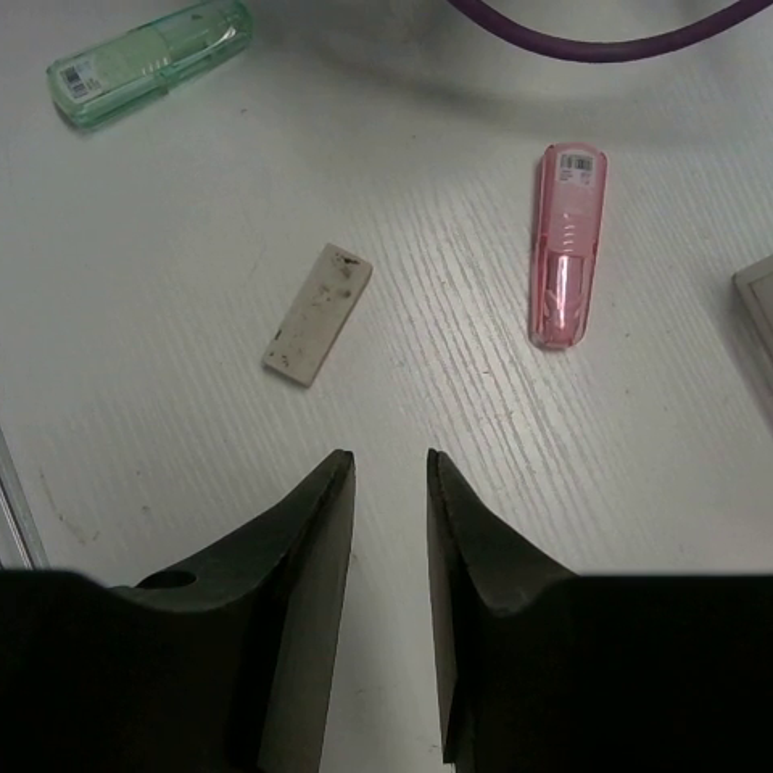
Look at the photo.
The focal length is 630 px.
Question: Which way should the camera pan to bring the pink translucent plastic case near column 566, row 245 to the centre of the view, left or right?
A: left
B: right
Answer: B: right

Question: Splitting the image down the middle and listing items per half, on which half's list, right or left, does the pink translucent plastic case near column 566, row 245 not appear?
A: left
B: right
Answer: A: left

